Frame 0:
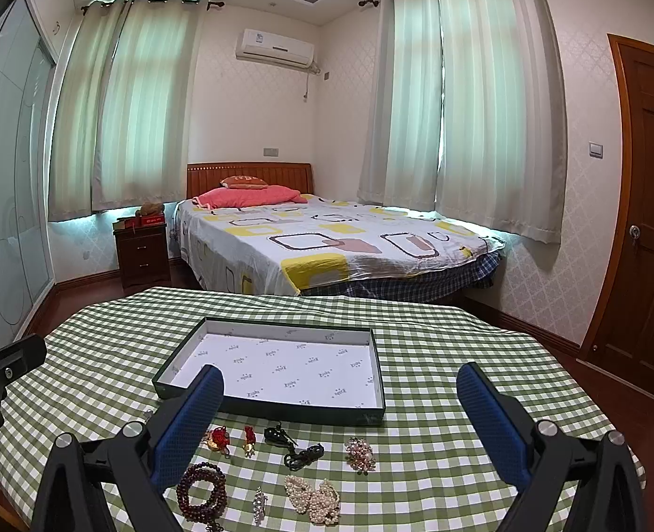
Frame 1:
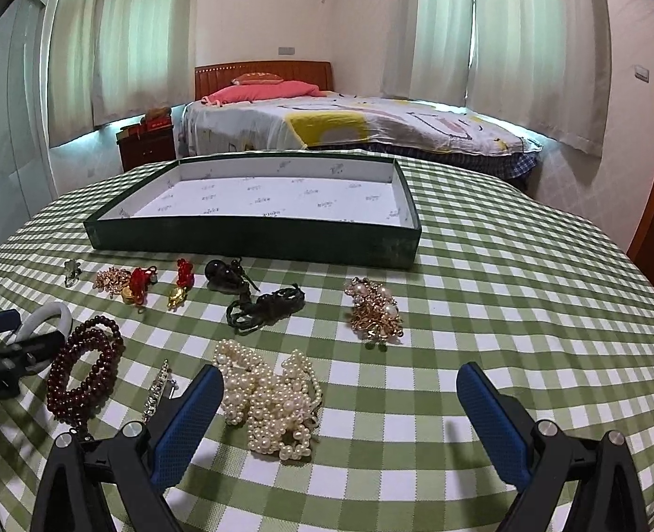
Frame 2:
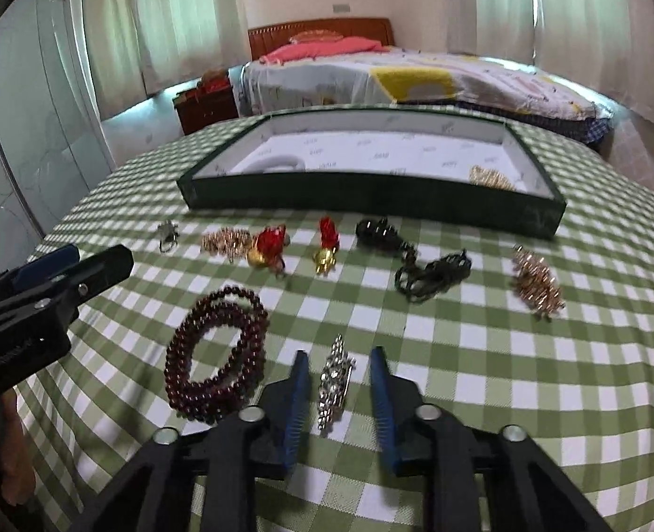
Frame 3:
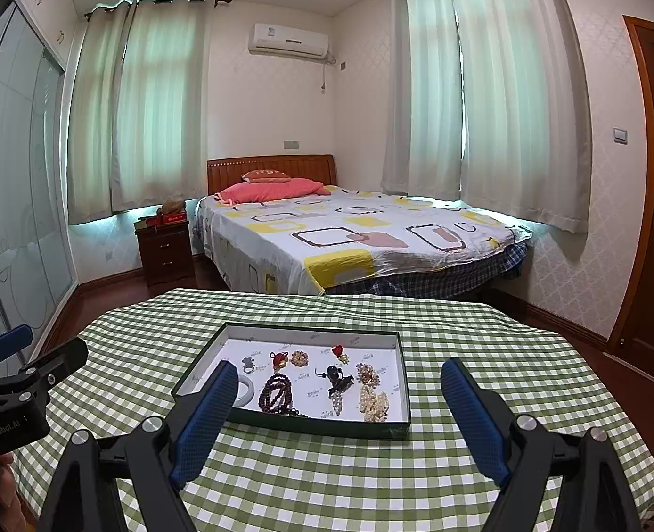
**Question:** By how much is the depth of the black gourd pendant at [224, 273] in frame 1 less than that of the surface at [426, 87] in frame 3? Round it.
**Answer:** 155cm

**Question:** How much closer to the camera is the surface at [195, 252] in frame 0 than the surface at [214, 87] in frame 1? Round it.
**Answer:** 39cm

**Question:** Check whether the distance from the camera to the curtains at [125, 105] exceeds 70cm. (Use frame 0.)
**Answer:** yes

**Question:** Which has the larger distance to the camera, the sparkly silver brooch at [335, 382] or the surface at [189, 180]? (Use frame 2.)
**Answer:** the surface at [189, 180]

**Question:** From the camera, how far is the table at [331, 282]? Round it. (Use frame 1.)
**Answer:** 20cm

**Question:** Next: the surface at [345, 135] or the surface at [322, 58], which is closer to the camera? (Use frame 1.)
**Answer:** the surface at [345, 135]

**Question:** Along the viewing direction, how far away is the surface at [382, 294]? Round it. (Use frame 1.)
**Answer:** 18cm

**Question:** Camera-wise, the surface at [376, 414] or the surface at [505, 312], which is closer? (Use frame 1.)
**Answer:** the surface at [376, 414]

